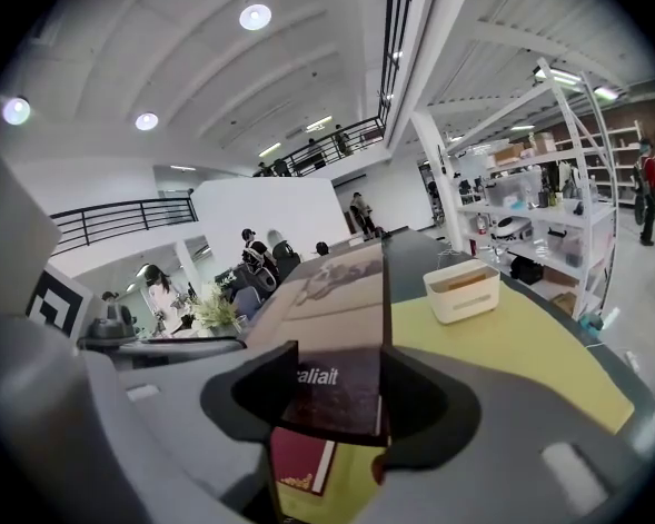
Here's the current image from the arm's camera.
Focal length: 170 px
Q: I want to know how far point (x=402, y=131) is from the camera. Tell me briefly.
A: About 2.59 metres.
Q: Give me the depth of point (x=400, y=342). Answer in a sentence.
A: The depth is 0.46 metres.
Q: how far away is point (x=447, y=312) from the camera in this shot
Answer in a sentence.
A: Its depth is about 0.40 metres.
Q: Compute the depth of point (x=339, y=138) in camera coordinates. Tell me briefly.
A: 4.52 metres from the camera.
